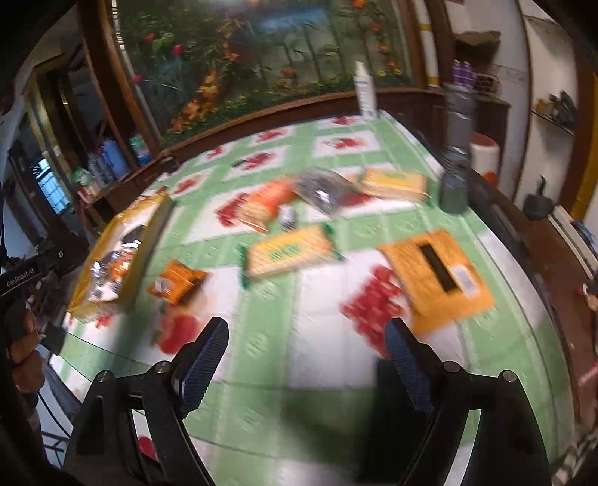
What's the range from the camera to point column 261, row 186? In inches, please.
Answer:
Approximately 15.2 inches.
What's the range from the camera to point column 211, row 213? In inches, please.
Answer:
Approximately 14.4 inches.
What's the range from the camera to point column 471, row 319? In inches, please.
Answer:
Approximately 5.9 inches.
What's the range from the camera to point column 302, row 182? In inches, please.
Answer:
Approximately 11.1 inches.
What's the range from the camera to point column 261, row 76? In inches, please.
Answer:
Approximately 40.1 inches.
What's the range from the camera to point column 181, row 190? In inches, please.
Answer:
Approximately 19.8 inches.
